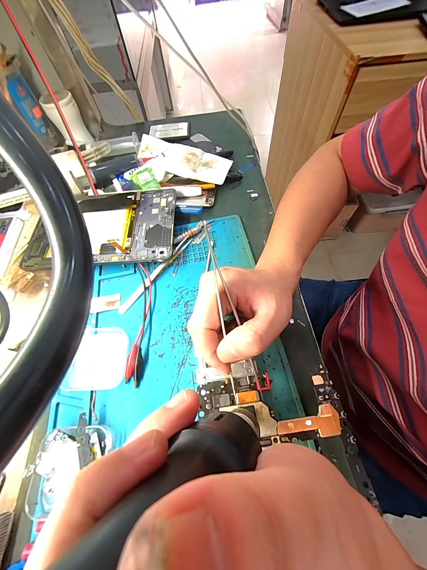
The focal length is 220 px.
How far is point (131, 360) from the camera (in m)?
0.23
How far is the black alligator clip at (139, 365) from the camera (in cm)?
23.2
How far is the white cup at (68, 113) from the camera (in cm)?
39.4
